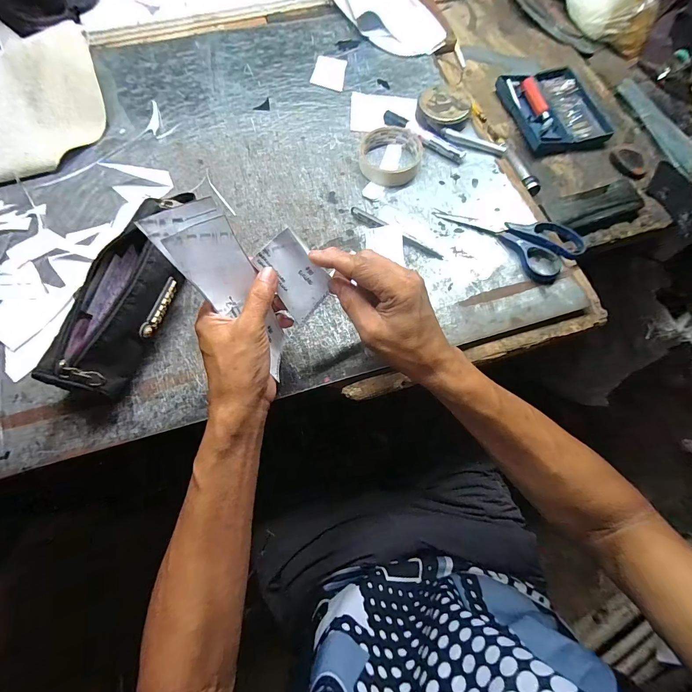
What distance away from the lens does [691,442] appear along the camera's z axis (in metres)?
1.256

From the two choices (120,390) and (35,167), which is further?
(35,167)

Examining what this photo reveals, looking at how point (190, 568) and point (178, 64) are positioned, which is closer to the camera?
point (190, 568)

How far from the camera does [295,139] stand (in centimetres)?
50.0

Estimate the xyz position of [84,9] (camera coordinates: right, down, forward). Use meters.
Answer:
(-0.415, -0.535, 0.555)

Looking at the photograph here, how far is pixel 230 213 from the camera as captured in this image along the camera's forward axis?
0.453 metres

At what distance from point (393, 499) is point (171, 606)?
33.4 centimetres

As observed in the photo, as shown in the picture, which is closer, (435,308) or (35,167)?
(435,308)

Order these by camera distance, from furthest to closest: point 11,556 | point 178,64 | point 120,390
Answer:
point 11,556, point 178,64, point 120,390

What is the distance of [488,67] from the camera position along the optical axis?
592 mm

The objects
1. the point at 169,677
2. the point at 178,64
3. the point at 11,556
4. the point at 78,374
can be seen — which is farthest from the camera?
the point at 11,556

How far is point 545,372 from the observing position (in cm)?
126.1

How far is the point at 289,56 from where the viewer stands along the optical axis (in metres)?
0.565

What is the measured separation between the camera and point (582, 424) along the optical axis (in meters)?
1.299

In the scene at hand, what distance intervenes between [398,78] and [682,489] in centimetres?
156.3

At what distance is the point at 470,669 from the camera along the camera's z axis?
0.823 feet

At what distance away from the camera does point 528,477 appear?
0.336 metres

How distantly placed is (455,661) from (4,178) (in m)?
0.711

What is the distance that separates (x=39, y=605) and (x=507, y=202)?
1.536 meters

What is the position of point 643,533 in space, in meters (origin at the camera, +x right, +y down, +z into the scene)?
(0.235, 0.148, 0.277)

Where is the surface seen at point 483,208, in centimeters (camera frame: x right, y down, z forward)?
(18.0, -18.0, 45.7)

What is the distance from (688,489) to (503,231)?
4.588 ft

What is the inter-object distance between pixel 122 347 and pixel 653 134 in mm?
850
